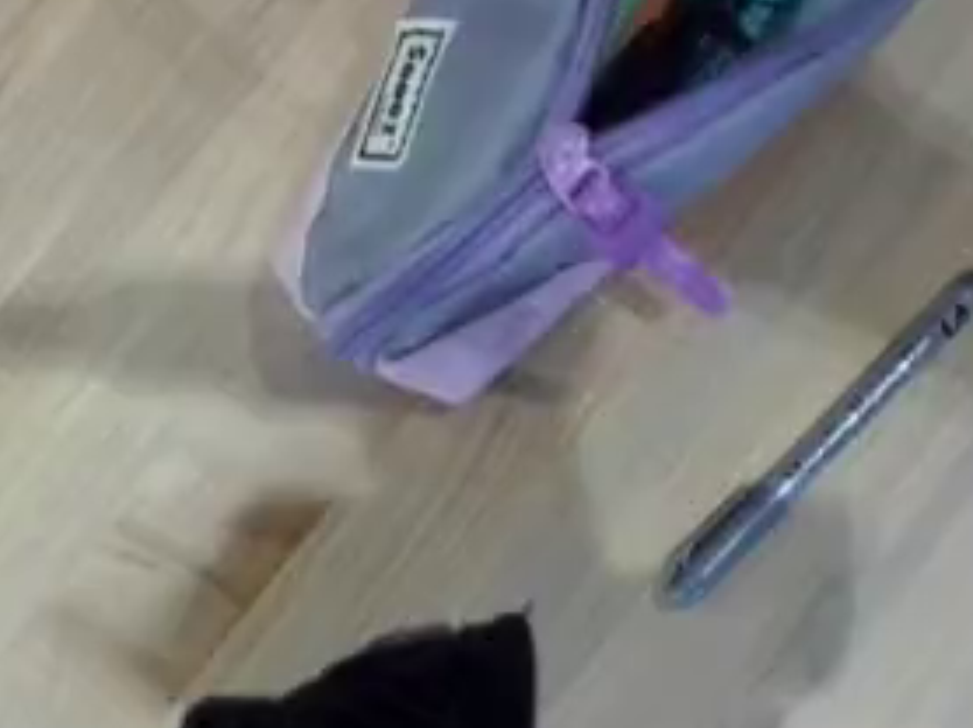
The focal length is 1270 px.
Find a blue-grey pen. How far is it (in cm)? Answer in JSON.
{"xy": [754, 509], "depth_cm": 39.2}
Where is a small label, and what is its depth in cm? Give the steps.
Pixel: (421, 33)
Opposite edges: (373, 166), (428, 19)
Apparent size = sqrt((428 - 373)**2 + (166 - 19)**2) = 157 px
Physical size ~ 4.1 cm
Distance from the camera = focal length * physical size / apparent size = 1270 * 4.1 / 157 = 33.2 cm
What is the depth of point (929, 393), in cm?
40.8
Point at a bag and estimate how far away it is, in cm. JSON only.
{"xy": [491, 208], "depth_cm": 29.1}
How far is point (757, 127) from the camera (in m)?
0.304
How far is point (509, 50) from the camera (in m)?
0.298
